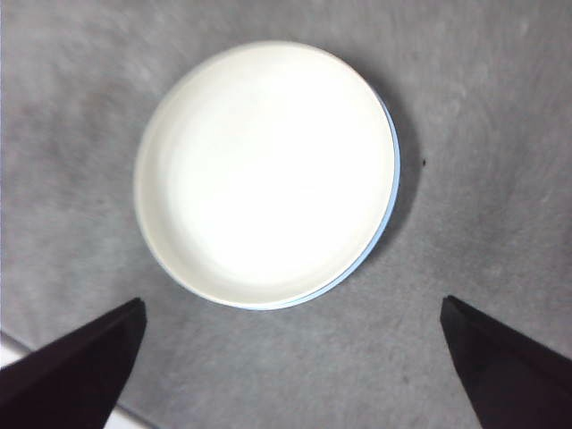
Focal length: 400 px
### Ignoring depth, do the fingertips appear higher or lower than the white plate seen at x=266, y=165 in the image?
lower

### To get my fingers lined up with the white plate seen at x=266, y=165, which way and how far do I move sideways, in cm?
left 2.2

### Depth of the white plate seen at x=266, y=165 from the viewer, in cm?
32.6

